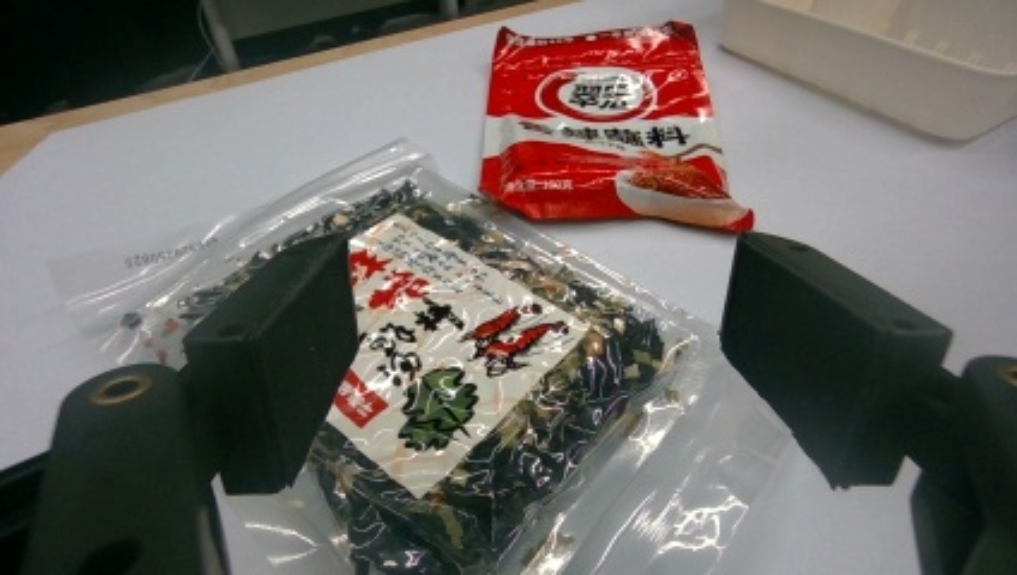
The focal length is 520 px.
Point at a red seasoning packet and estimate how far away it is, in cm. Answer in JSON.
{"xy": [603, 144], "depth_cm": 32.8}
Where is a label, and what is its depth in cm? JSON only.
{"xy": [464, 339], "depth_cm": 21.2}
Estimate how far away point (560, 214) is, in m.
0.28
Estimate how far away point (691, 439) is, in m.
0.19
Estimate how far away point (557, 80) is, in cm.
38.7
